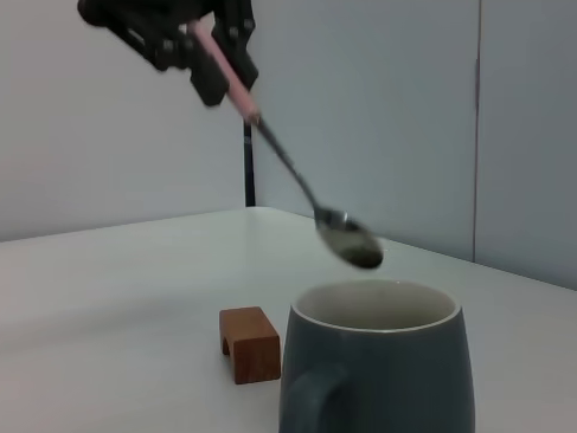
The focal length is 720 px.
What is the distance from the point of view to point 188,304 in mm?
612

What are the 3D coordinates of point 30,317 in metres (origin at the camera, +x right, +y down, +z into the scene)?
(-0.206, 0.081, 0.589)

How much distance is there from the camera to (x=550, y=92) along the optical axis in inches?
24.52

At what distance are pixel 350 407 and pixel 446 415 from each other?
0.04 metres

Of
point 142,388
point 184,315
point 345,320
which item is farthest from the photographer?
point 184,315

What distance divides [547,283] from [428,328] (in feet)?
1.31

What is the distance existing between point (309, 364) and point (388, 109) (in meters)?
0.53

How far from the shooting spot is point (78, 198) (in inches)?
35.24

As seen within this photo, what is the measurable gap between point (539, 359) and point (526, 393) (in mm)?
57

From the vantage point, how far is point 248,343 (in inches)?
17.57

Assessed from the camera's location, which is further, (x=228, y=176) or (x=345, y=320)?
(x=228, y=176)

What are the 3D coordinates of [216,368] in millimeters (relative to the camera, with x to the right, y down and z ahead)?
(-48, 101, 480)

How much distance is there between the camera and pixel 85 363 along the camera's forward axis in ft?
1.62

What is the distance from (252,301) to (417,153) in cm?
26.6

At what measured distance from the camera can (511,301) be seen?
23.82 inches

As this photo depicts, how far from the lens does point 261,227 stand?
2.943 feet

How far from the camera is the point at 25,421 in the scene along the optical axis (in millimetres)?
415

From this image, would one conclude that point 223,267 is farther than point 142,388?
Yes

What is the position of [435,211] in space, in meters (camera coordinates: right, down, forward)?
(0.157, -0.006, 0.758)

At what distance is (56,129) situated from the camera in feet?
2.84

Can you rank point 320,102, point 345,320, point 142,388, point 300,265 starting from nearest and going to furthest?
point 345,320, point 142,388, point 300,265, point 320,102

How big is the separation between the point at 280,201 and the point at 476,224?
344mm

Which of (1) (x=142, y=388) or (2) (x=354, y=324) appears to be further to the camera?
(1) (x=142, y=388)
